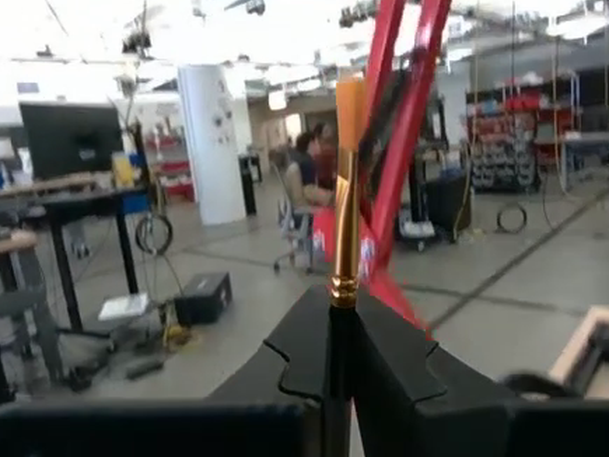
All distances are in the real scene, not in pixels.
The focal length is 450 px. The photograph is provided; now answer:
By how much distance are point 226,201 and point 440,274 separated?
11.184 ft

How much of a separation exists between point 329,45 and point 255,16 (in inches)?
38.16

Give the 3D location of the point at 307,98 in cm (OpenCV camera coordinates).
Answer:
(2.8, -165.7, 580.0)

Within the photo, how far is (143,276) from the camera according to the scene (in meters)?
3.912

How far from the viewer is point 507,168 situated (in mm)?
5661

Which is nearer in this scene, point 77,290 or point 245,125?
point 77,290

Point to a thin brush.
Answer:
(343, 196)

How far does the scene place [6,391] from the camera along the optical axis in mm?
2050

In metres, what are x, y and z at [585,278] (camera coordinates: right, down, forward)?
(1.853, 0.328, 3.011)

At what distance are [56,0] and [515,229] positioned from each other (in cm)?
505.7

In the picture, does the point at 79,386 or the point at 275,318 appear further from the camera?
the point at 275,318

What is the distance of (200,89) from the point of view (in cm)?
569.8

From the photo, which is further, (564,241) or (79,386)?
(564,241)

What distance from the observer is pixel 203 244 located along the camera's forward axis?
16.791 ft

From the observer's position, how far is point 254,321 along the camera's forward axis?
2.989m

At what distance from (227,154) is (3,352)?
3.996 meters

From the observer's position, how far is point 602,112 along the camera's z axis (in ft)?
17.327

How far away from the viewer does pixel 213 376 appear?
2.346m
